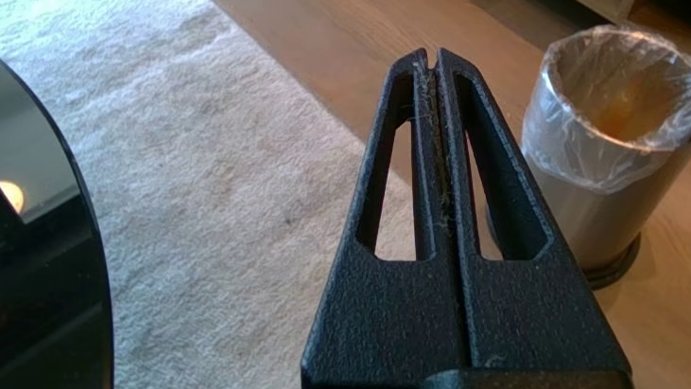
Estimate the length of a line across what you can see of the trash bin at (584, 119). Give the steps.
Physical size ≈ 18.8 cm
Opposite edges: (536, 83), (670, 182)
Apparent size = √((670 - 536)² + (182 - 83)²) = 167 px
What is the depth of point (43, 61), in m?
1.136
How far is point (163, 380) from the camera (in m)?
0.768
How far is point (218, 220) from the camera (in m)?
0.927
